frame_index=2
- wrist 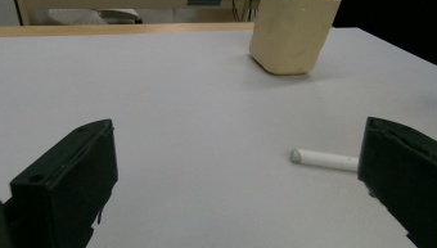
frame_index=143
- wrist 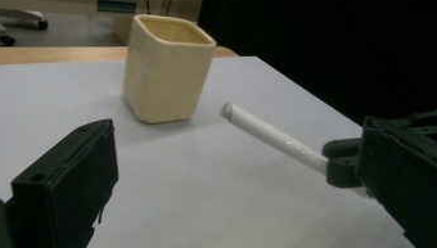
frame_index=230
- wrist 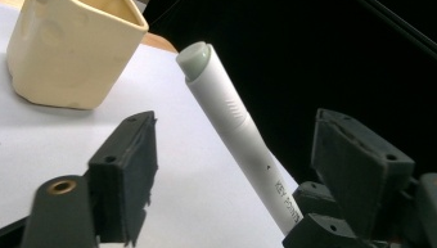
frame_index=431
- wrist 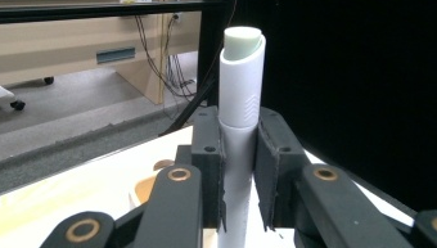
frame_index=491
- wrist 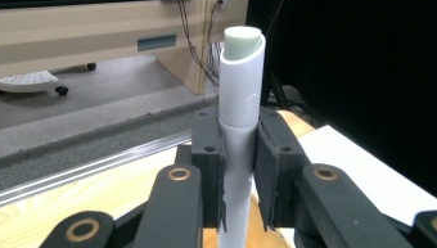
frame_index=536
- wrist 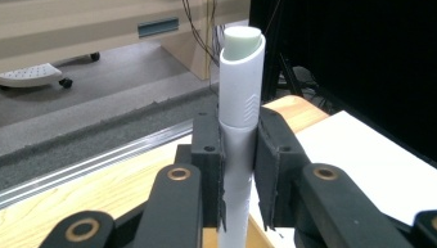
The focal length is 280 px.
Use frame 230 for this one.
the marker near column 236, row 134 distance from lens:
4 in
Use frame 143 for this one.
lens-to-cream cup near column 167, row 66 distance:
11 in
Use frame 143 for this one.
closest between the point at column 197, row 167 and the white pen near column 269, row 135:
The white pen near column 269, row 135
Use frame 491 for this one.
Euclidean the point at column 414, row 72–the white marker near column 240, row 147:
48 in
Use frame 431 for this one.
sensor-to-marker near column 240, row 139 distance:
4 in
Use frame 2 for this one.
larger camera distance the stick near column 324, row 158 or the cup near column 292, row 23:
The cup
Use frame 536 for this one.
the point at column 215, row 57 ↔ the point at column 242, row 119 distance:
62 in
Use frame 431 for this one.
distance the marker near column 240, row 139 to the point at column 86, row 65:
58 in
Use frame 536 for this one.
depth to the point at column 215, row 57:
64 in
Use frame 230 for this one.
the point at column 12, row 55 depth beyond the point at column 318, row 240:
4 in
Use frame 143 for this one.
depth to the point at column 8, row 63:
15 in
